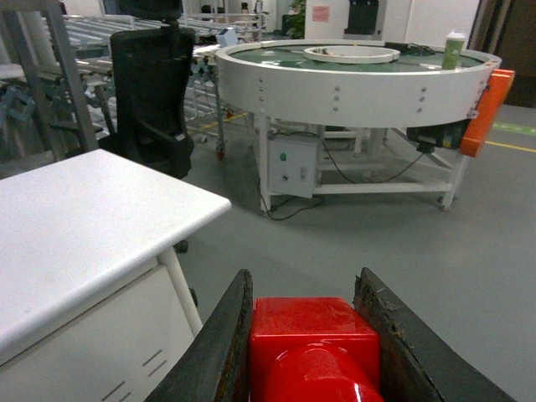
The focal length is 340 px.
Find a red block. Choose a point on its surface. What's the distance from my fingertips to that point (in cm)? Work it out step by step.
Where the fingertips would meet: pixel (302, 285), depth ≈ 10.1 cm
Red block: pixel (315, 351), depth ≈ 7.4 cm
Ahead = object depth - fingertip depth = 7.4 - 10.1 = -2.7 cm
Right of the fingertips ≈ 0.1 cm
Down from the fingertips ≈ 0.9 cm
Distance = √(ahead² + right² + down²) = √((-2.7)² + 0.1² + 0.9²) = 2.8 cm
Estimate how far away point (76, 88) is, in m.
1.125
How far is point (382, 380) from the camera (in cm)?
7.9
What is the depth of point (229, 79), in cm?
178.7
